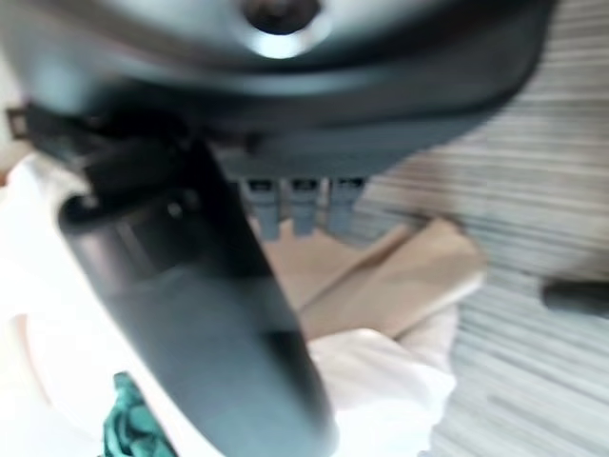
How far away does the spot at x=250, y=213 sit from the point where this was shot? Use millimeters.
147 mm

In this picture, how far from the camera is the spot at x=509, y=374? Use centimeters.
71.2 cm

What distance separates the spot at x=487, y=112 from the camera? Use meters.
0.058 m

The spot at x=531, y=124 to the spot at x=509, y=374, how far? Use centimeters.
58.4 cm

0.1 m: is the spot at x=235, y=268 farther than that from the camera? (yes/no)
no

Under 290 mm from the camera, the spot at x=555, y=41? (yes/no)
no

